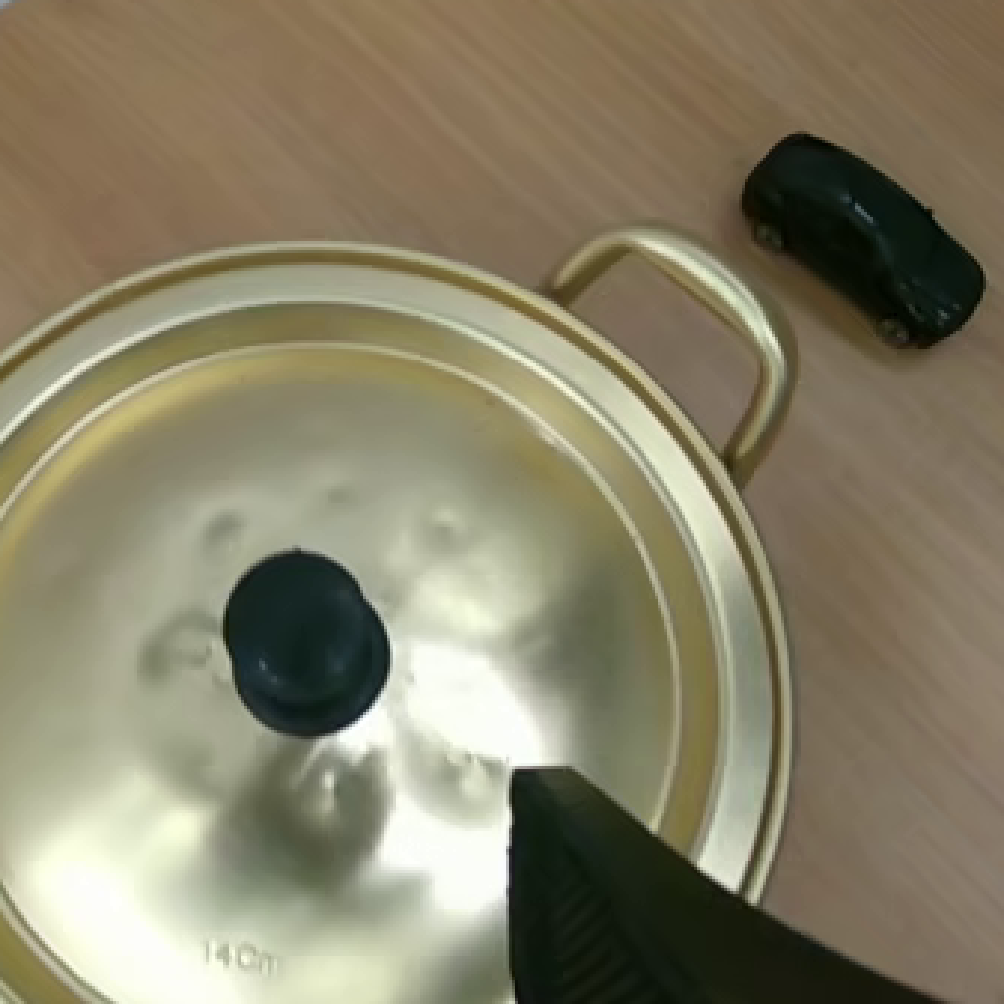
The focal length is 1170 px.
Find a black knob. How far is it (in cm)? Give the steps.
Location: (311, 642)
Edge pixels: (234, 667), (378, 619)
Apparent size = √((378 - 234)² + (667 - 619)²) = 152 px
True size ≈ 2.5 cm
Depth = focal length × true size / apparent size = 1170 × 2.5 / 152 = 19.2 cm
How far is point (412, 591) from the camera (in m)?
0.208
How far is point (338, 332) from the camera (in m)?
0.225
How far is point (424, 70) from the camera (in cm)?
34.0
